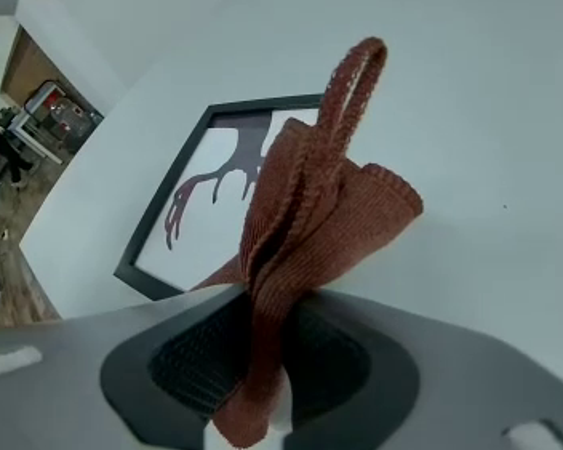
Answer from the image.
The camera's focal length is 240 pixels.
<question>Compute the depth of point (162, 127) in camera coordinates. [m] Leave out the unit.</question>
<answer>0.282</answer>
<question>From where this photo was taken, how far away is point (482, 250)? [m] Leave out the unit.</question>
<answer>0.117</answer>
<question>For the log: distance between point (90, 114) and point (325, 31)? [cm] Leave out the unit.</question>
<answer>267.5</answer>
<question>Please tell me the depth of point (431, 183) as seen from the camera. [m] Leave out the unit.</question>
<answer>0.141</answer>
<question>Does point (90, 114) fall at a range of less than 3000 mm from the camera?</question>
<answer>Yes.</answer>
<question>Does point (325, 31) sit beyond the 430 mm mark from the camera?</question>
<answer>No.</answer>
